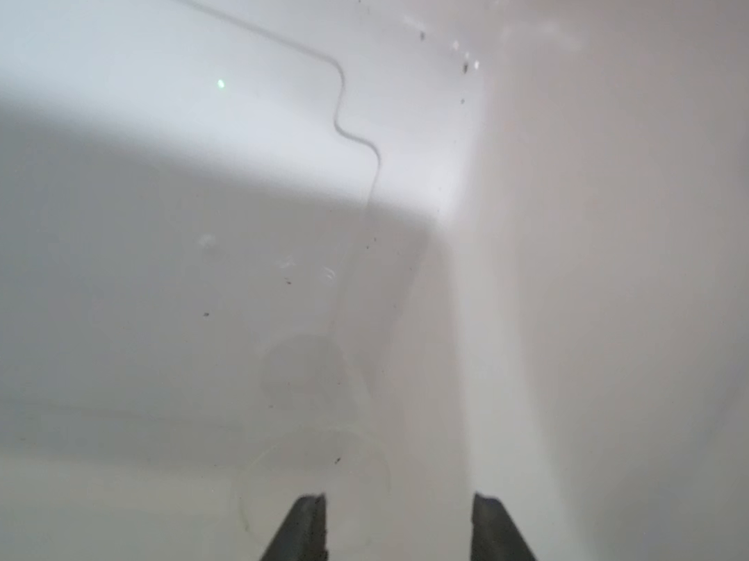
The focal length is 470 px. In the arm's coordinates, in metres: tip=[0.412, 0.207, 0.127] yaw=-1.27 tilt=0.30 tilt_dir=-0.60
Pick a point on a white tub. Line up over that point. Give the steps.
White tub: pixel (392, 182)
Going straight down, the gripper lands at: (335, 321)
Error right in the picture ≈ 0.022 m
Error up in the picture ≈ 0.052 m
Picture right, in the arm's axes = (cos(yaw), sin(yaw)) = (cos(-1.27), sin(-1.27)) = (0.296, -0.955)
Picture up, in the arm's axes = (-sin(yaw), cos(yaw)) = (0.955, 0.296)
Move = error right × picture right + error up × picture up = 0.022 × (0.296, -0.955) + 0.052 × (0.955, 0.296) = (0.056, -0.006) m
Target = tip + move = (0.412, 0.207) + (0.056, -0.006) = (0.468, 0.201) m
Length of the move = √(0.056² + (-0.006)²) = 0.056 m
Lined up to begin with (within 0.02 m)? 0.056 ≥ 0.02, so no
